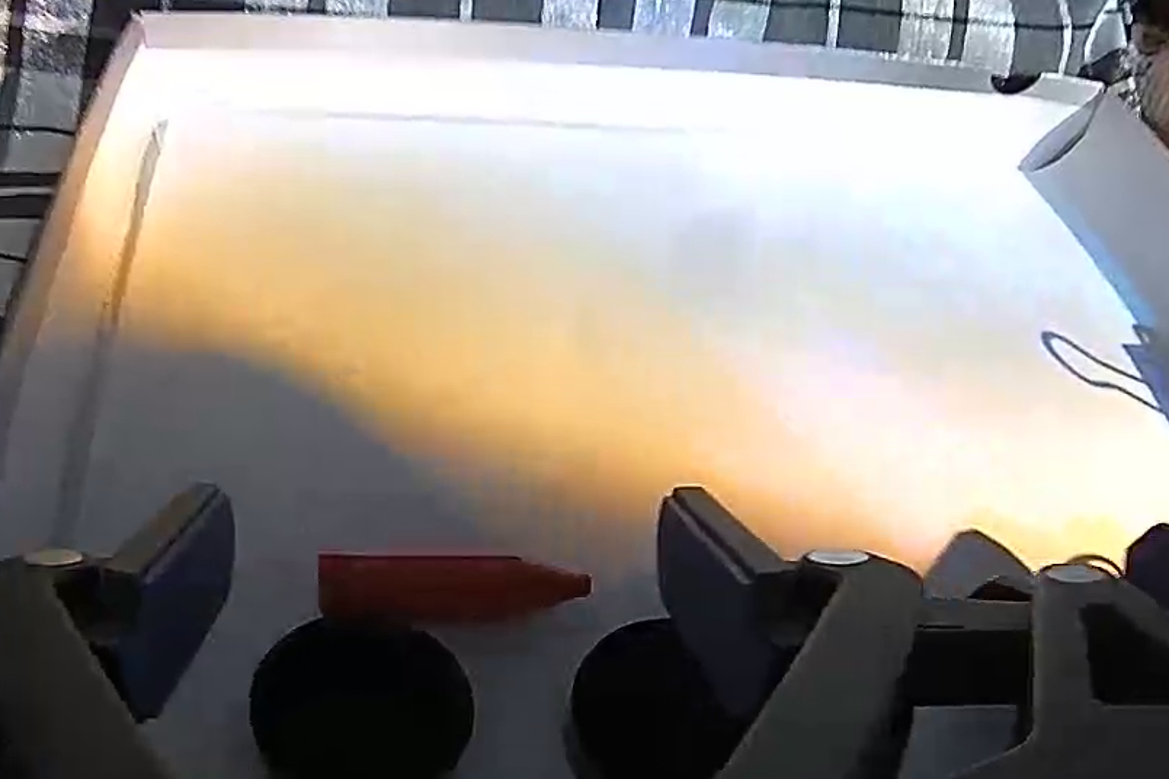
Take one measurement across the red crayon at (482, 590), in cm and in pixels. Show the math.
Physical size ≈ 4.7 cm
Opposite edges: (318, 589), (590, 592)
Size in the image = sqrt((590 - 318)^2 + (592 - 589)^2) = 272 px
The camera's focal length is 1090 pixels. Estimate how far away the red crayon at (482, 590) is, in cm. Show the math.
Depth = focal length * physical size / size in the image = 1090 * 4.7 / 272 = 18.8 cm
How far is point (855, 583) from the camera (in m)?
0.094
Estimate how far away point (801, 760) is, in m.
0.065
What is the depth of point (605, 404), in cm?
22.6
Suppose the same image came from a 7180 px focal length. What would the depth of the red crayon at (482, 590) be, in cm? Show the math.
Depth = focal length * physical size / size in the image = 7180 * 4.7 / 272 = 124.1 cm
